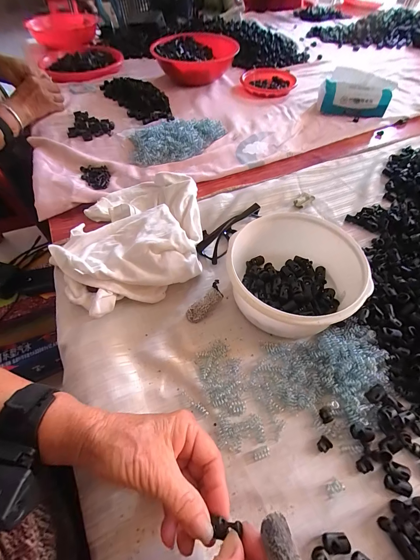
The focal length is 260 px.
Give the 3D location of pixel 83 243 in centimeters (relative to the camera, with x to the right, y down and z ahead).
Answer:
(-20.4, -5.9, 42.0)

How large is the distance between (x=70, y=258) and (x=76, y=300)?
0.07 m

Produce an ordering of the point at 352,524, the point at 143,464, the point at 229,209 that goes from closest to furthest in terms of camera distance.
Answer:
1. the point at 143,464
2. the point at 352,524
3. the point at 229,209

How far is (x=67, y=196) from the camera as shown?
0.49 m

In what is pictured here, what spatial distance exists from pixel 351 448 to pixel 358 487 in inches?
1.19

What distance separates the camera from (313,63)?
2.907 ft

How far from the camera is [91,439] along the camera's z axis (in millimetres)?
207

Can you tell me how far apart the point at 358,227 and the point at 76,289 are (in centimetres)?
45.2

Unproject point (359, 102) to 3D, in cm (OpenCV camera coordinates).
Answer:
(35.1, -41.7, 61.3)

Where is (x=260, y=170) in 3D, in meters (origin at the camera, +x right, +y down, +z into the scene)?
(0.105, -0.225, 0.538)

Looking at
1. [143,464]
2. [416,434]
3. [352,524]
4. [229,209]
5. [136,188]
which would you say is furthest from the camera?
[136,188]

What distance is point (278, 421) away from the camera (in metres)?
0.28

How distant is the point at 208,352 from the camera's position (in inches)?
12.53

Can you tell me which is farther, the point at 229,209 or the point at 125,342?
the point at 229,209

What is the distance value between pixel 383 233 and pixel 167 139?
48.6cm

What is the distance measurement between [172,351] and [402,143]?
0.65m

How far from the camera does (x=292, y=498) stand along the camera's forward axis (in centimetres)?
24.2

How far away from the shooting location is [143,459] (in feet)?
0.65

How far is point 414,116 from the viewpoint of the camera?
625 mm

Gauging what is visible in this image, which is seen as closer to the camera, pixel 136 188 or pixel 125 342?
pixel 125 342

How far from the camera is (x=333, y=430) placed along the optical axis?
27.0cm

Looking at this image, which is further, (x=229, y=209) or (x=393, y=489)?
(x=229, y=209)

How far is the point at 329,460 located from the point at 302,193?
15.80 inches
